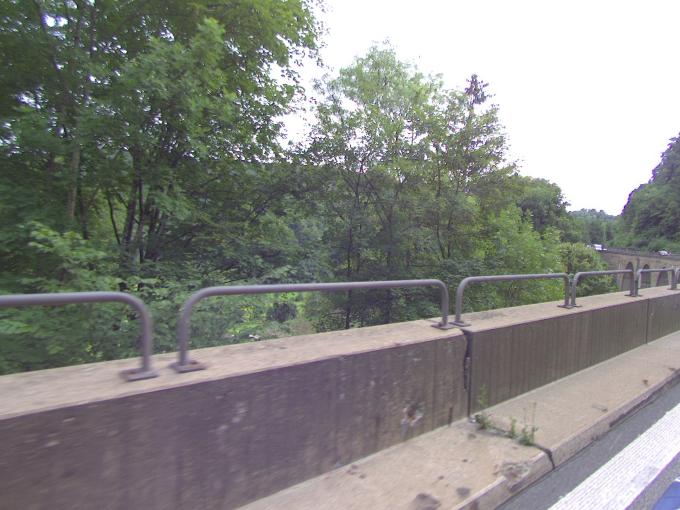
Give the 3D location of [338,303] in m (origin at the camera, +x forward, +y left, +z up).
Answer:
(16.17, 0.08, -1.64)

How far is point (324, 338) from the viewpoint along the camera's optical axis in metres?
17.8

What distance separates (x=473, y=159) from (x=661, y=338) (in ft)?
31.2

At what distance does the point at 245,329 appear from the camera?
9.90 m

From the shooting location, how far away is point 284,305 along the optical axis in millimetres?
14393

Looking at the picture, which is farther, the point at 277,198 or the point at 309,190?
the point at 277,198

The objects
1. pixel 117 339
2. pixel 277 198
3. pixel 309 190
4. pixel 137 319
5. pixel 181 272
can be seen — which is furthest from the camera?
pixel 277 198

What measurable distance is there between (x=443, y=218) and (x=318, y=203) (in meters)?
6.04

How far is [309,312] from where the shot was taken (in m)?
21.5

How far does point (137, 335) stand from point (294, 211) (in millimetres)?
11742

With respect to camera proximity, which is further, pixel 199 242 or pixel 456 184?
pixel 456 184

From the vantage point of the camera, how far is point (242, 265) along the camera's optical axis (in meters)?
12.0

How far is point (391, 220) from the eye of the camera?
63.5 ft

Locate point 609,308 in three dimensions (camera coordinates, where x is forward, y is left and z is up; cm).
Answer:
(588, -342, -65)

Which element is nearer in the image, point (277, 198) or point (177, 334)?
point (177, 334)

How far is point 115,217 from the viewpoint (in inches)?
1289

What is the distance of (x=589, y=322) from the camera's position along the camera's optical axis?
5486 millimetres

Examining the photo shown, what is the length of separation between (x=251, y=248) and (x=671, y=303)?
10124 mm

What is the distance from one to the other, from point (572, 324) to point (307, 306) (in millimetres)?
17088

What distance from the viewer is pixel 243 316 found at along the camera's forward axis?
10259 mm

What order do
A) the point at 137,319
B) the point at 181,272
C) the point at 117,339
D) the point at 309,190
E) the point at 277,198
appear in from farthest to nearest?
1. the point at 277,198
2. the point at 309,190
3. the point at 181,272
4. the point at 117,339
5. the point at 137,319

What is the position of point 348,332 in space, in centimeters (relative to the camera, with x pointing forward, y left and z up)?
(1982, -37, -327)

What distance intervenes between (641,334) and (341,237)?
14360mm
